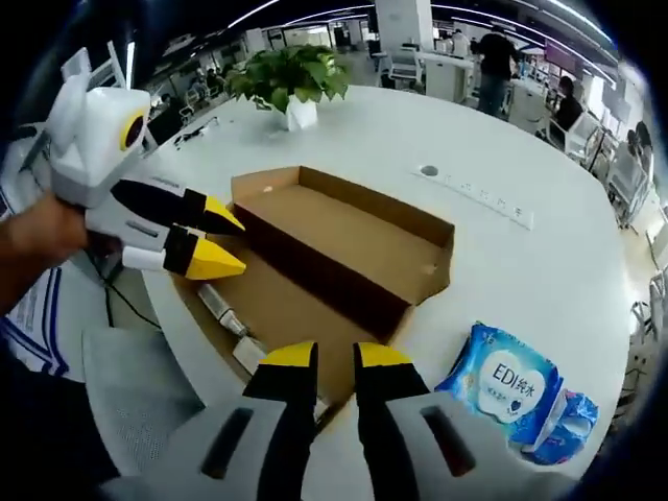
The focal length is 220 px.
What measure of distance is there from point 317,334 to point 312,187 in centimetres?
26.3

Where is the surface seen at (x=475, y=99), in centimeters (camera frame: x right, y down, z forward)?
(191.1, -199.8, 202.4)

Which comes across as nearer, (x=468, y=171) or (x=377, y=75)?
(x=468, y=171)

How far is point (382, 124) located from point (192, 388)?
31.09 inches

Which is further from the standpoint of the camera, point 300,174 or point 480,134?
point 480,134

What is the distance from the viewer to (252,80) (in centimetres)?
46.9

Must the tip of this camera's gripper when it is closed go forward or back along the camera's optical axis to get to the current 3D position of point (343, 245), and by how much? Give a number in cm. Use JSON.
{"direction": "forward", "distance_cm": 12.4}

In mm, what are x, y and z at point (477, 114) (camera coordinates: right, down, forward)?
(560, -519, 610)

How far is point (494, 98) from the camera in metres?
1.530

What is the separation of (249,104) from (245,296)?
3.968 feet

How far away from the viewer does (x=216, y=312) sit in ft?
0.888

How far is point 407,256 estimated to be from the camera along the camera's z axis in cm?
25.8

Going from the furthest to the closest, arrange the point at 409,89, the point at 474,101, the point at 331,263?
the point at 409,89 → the point at 474,101 → the point at 331,263

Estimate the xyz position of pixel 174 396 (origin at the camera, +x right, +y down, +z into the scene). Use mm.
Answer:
(-250, 234, 213)

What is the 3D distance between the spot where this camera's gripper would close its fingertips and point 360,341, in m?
0.138

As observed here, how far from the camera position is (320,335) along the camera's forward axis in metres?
0.262

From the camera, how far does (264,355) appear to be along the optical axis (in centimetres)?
20.0

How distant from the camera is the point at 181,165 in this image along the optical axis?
2.282 ft

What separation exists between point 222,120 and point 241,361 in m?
1.217

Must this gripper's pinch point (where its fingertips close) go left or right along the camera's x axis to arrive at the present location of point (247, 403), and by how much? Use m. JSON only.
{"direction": "left", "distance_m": 0.041}

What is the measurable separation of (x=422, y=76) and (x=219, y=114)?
2611mm

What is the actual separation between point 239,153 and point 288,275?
0.501 m

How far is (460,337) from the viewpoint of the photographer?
9.11 inches

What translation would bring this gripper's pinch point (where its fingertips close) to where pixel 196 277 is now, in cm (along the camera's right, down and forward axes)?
(-11.0, -3.3, 0.7)

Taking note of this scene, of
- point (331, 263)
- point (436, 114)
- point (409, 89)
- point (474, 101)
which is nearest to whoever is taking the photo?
point (331, 263)

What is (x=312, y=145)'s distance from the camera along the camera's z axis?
0.550 meters

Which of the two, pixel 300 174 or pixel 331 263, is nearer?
pixel 331 263
